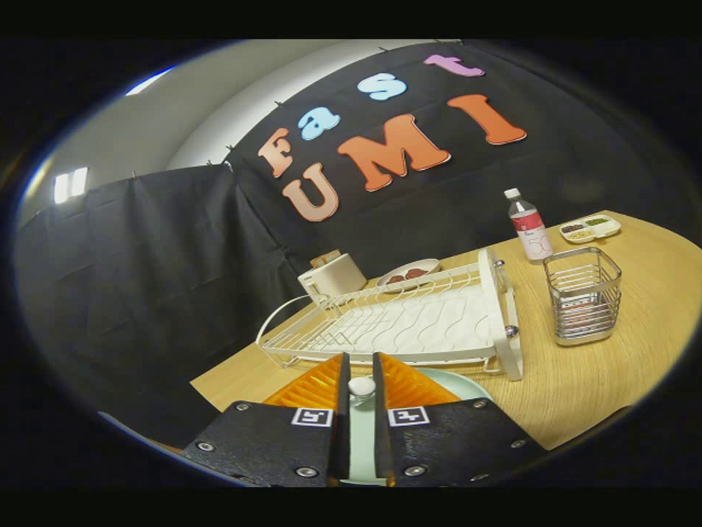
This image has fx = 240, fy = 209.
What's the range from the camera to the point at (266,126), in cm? Around 92.3 cm.
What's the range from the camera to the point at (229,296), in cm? Around 101.2 cm.
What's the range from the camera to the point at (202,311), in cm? Around 90.4 cm.
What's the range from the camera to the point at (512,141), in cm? Around 48.6 cm.
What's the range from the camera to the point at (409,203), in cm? Around 75.1 cm.
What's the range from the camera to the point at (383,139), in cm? Around 70.1 cm.
